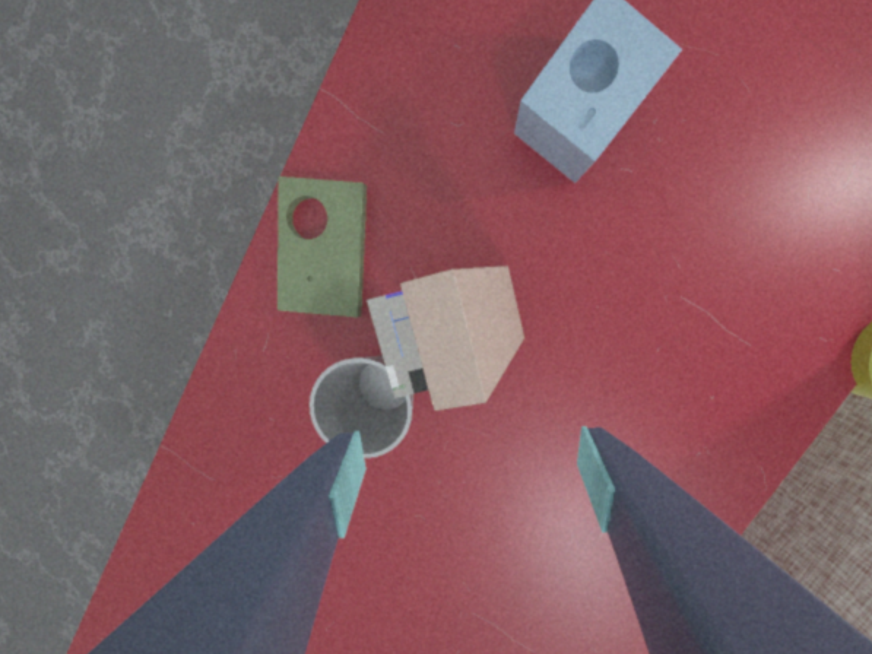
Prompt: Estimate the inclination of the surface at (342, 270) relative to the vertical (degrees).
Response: 90

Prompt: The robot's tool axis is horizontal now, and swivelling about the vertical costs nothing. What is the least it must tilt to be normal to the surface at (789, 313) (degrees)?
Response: 90

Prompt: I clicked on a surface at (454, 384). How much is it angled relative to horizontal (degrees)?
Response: 12

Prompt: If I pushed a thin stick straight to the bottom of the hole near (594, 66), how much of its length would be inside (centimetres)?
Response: 1.8

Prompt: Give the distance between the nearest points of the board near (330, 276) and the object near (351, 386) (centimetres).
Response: 3.9

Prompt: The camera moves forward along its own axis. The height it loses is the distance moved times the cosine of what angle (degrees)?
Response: 9

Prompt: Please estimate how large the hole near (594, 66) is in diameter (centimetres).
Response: 3.5

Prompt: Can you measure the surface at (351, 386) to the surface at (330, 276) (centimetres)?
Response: 10.3

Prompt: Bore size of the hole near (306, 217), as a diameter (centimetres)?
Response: 3.8

